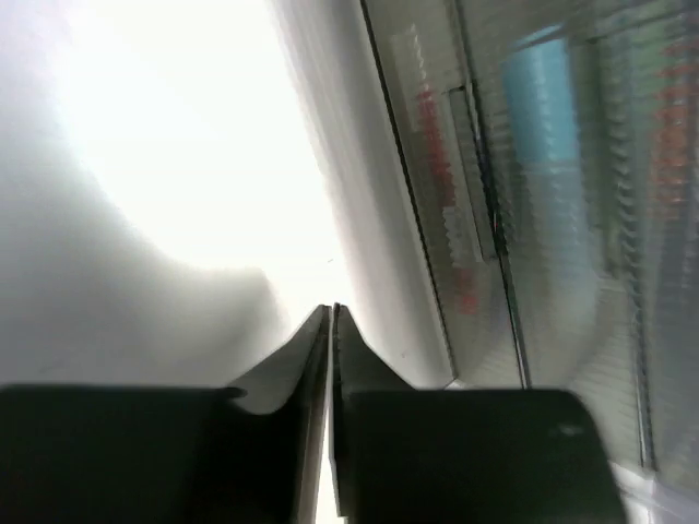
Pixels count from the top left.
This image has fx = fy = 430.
Question: In terms of distance to the camera, which is greater: the spot at x=616, y=227 or the cabinet @ x=568, y=274?
Answer: cabinet @ x=568, y=274

Question: Can you tell how far the light-blue marker @ x=543, y=109 is from the camera? [inches] Just the number.
Answer: 5.5

Question: depth from camera for the spot at x=594, y=338
[inches] Just the number.
Answer: 6.2

Question: By how much does the camera's distance to the spot at x=640, y=102 exceed its distance to the spot at x=526, y=403? [inches] Just the number.
Answer: 3.2

Question: Which is the more faraway one, the spot at x=288, y=230 or the spot at x=636, y=131?
Answer: spot at x=288, y=230

